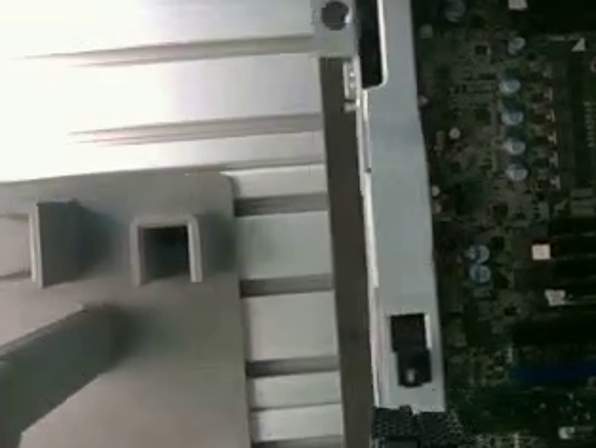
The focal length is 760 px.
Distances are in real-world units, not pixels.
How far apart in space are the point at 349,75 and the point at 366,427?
0.541 feet

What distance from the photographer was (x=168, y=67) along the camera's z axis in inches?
14.82

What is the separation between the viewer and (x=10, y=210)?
0.37 metres

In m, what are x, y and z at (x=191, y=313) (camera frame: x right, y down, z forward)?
(-0.051, 0.042, 0.377)

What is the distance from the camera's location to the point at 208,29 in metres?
0.37

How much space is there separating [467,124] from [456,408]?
133 millimetres

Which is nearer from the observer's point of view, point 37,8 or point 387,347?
point 387,347

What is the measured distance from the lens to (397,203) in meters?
0.20

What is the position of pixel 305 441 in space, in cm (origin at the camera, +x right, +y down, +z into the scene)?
(0.5, 10.6, 38.2)

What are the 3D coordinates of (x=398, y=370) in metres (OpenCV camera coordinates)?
(0.028, 0.040, 0.208)

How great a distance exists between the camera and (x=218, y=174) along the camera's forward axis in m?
0.37

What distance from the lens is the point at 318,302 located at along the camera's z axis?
378 millimetres

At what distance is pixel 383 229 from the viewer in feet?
0.67

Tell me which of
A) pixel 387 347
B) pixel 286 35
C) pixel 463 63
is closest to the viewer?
pixel 387 347

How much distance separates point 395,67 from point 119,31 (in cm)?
20.4

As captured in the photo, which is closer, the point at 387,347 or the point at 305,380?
the point at 387,347

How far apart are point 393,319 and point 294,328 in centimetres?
17.6

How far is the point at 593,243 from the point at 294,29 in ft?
0.58

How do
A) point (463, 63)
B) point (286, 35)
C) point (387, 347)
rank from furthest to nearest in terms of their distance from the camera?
point (286, 35) → point (463, 63) → point (387, 347)

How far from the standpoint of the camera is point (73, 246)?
37.3cm

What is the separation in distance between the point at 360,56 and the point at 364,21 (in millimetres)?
10

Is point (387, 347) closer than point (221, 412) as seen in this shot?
Yes

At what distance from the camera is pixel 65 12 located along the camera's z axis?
379mm
